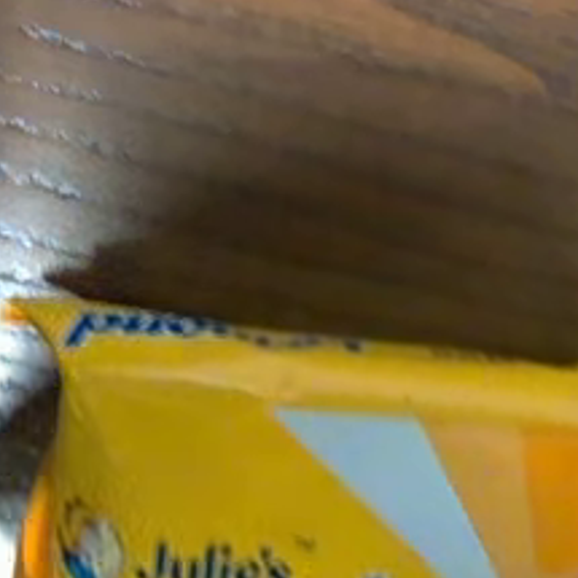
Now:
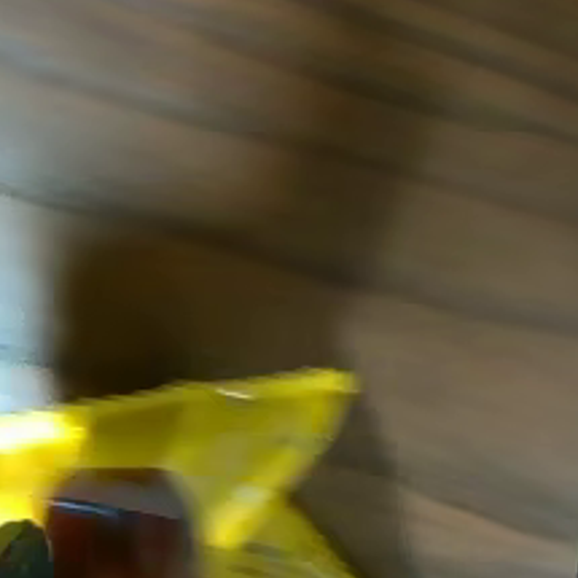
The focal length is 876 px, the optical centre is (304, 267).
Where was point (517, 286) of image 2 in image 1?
out of view
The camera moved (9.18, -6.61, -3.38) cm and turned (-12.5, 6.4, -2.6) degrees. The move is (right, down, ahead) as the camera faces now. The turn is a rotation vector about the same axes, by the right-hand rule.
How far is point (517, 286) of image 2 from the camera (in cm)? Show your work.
Same point in image 1: out of view, so can't triangulate
Estimated depth: about 13.1 cm
